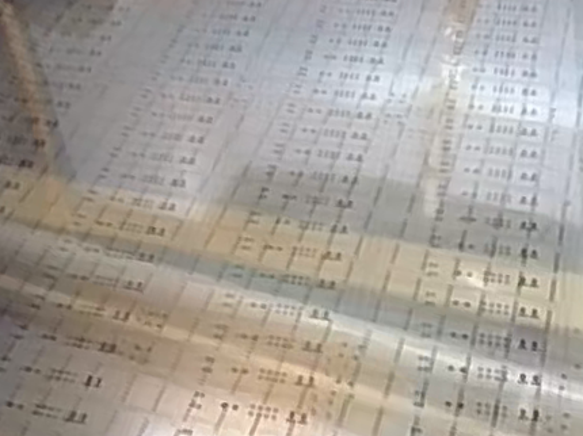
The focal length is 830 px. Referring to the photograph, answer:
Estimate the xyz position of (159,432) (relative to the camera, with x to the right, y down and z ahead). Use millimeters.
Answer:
(-55, 88, 345)

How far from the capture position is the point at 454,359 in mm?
369

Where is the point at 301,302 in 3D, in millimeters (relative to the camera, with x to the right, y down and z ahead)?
(4, 39, 394)

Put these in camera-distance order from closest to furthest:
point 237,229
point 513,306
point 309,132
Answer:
point 513,306, point 237,229, point 309,132

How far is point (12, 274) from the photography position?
1.346 ft

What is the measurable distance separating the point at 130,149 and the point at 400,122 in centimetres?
15.7

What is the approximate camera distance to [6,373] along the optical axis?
37.3 cm

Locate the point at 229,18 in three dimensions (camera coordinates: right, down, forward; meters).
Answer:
(-0.043, -0.138, 0.561)

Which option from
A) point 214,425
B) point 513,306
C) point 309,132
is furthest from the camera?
point 309,132

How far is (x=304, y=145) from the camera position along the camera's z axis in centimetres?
46.9

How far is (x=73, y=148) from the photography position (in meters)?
0.47

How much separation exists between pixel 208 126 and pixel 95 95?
0.08 m

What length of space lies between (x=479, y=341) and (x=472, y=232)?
0.07 metres

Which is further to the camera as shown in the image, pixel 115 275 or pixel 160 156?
pixel 160 156

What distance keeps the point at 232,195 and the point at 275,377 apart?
11.5 cm

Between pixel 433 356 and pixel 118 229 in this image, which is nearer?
pixel 433 356

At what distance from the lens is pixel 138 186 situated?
0.45 meters

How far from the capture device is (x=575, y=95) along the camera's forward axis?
1.612 feet

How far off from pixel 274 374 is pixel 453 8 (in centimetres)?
31.0

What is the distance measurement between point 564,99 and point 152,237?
0.828ft

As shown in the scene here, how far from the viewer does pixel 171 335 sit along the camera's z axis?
382mm

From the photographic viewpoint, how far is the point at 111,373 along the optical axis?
1.211 feet

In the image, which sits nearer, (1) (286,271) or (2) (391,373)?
(2) (391,373)
